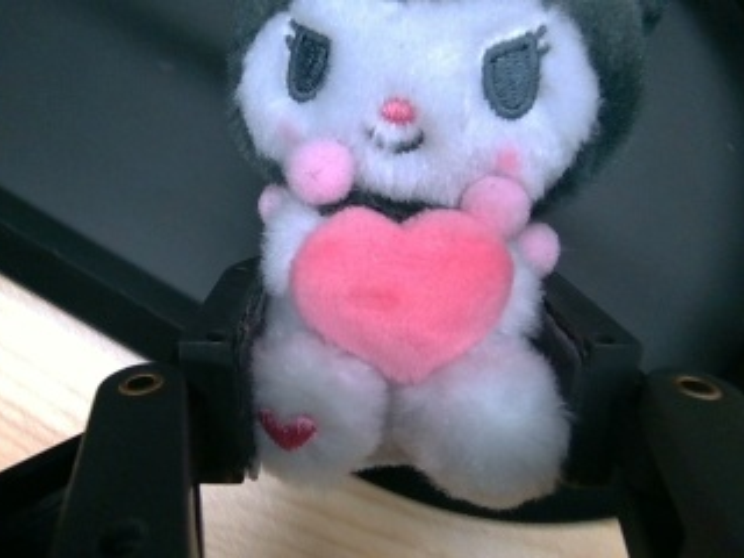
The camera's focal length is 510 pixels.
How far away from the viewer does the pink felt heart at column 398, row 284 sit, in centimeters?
6.3 centimeters
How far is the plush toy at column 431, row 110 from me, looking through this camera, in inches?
2.6 inches
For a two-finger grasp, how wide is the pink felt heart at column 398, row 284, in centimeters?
2.5 centimeters
